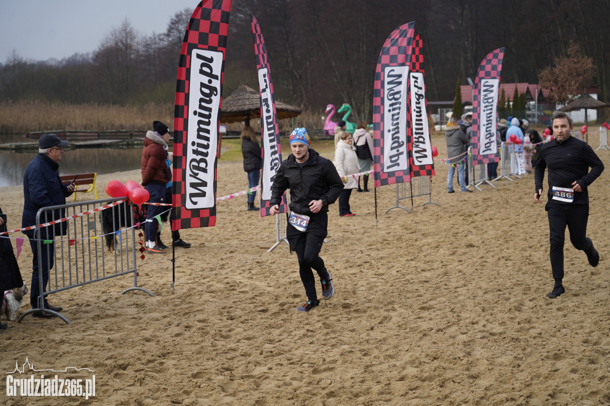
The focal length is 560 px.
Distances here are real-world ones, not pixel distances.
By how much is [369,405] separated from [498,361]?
52.0 inches

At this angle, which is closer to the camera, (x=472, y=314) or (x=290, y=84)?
(x=472, y=314)

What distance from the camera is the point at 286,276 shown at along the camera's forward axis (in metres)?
7.54

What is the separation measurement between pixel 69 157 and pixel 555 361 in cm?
3210

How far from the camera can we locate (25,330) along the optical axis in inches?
216

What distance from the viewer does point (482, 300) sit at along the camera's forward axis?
20.4ft

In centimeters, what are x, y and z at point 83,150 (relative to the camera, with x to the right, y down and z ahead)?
(-1438, -338, 3609)

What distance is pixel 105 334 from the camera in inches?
214

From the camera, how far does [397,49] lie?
10039 millimetres

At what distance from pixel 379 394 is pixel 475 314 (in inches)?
80.8

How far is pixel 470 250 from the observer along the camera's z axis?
28.2ft

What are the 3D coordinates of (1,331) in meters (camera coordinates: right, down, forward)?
(-2.96, 1.26, 5.43)

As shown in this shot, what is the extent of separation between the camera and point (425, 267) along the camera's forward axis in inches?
305

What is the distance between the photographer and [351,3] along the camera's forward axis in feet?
169

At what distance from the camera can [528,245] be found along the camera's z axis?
28.4ft

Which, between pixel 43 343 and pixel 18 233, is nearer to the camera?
pixel 43 343

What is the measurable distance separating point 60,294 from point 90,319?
4.19 ft

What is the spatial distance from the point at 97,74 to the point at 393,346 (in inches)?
2414

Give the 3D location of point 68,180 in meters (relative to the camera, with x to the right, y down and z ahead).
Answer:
(-5.56, -0.54, 13.12)

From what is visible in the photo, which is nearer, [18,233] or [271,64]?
[18,233]

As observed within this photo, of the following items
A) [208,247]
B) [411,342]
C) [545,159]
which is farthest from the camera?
[208,247]

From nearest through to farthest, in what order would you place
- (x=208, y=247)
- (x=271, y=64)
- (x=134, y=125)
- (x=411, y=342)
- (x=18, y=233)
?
(x=411, y=342) < (x=208, y=247) < (x=18, y=233) < (x=134, y=125) < (x=271, y=64)

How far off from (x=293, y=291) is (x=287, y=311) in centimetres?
74
